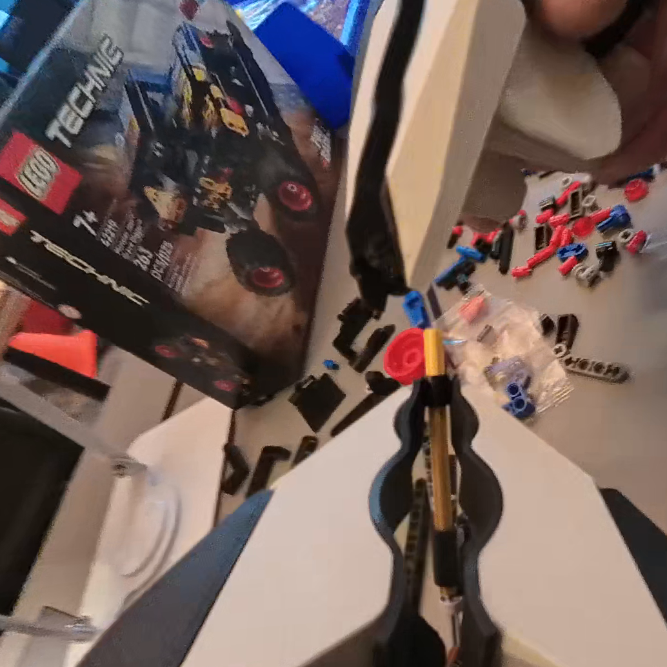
1. Could you work out the distance between the surface at column 265, row 638 and the surface at column 262, row 506? I need it in m.
0.028 meters.
2. Could you work out the distance between the surface at column 305, row 384 and the surface at column 232, row 53? I need it in m.
0.252 meters.
3. Could you work out the distance between the surface at column 409, row 591 and the surface at column 444, row 99? I need it in m.
0.193 meters.
